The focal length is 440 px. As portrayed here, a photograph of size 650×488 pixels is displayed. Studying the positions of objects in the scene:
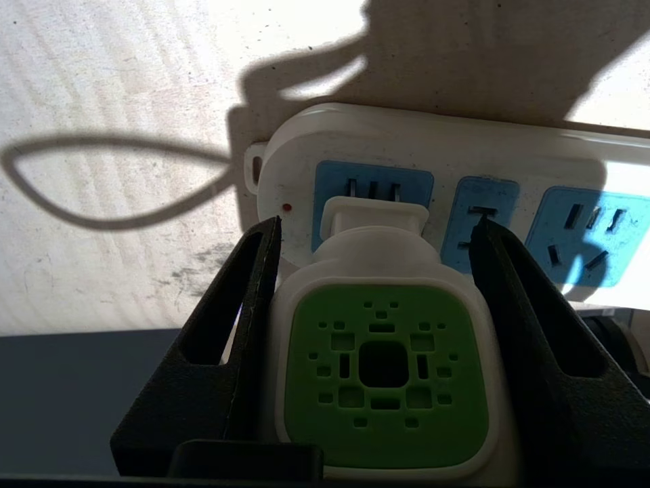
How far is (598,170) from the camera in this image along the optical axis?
0.14m

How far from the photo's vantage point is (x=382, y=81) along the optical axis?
0.15 metres

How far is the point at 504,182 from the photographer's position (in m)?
0.14

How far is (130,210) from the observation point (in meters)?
0.19

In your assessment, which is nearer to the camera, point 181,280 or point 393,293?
point 393,293

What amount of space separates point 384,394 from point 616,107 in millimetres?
135

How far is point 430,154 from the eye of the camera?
13.7 cm

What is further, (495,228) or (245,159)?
(245,159)

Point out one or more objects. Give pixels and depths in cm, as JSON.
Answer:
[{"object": "power strip", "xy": [582, 163], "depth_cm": 13.5}]

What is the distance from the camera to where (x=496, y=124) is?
5.68 inches

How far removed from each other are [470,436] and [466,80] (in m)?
0.12

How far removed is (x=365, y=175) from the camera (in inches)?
5.56

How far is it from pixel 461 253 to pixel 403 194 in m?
0.03

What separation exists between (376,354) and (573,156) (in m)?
0.10

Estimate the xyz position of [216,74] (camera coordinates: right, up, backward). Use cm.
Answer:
(-3.7, 5.7, -15.0)

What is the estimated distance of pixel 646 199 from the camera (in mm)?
139

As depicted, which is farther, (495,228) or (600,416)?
(495,228)

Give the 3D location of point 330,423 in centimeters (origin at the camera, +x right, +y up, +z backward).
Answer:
(0.1, -3.1, -7.5)
